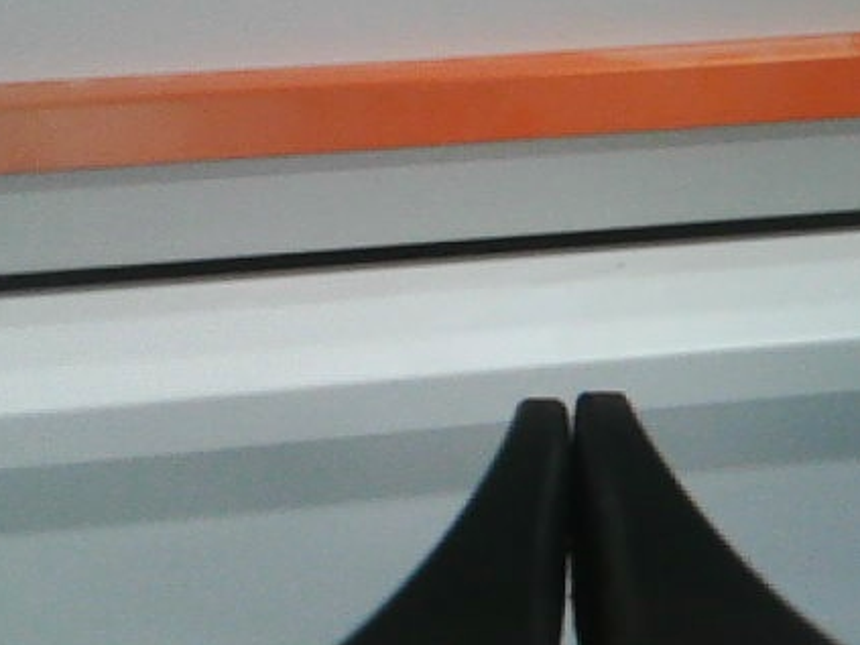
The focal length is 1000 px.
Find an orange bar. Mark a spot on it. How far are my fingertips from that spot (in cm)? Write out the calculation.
Where the fingertips would meet: pixel (572, 462), depth ≈ 12.0 cm
Orange bar: pixel (57, 125), depth ≈ 29.8 cm
Ahead = object depth - fingertip depth = 29.8 - 12.0 = 17.8 cm
Right of the fingertips ≈ -15.2 cm
Down from the fingertips ≈ -5.6 cm
Distance = √(ahead² + right² + down²) = √(17.8² + (-15.2)² + (-5.6)²) = 24.1 cm
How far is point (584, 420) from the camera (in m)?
0.109
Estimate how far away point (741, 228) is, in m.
0.359
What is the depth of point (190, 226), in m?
0.332
